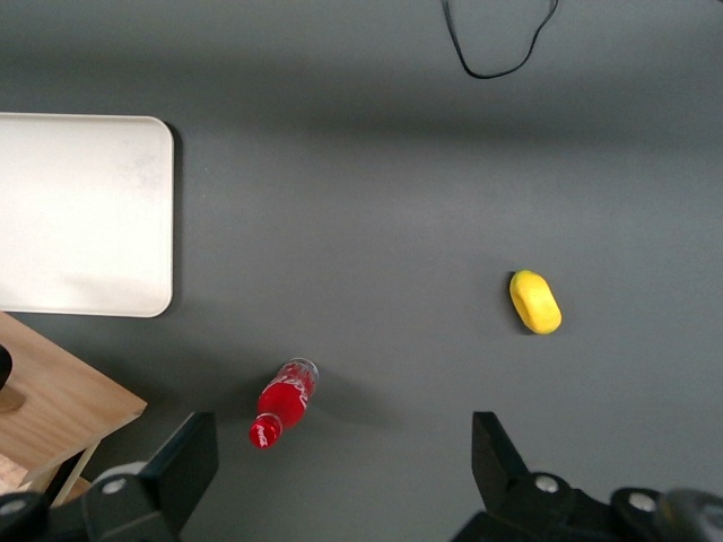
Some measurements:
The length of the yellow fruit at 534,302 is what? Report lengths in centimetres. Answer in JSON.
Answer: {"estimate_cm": 8.8}
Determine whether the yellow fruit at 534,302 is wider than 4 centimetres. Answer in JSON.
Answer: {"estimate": true}
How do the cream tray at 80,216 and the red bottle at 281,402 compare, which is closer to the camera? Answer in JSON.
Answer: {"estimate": "red bottle"}
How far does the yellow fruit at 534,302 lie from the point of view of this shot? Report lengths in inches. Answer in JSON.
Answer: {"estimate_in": 21.1}
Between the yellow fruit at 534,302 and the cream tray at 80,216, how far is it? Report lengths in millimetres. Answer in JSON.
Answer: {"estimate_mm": 616}
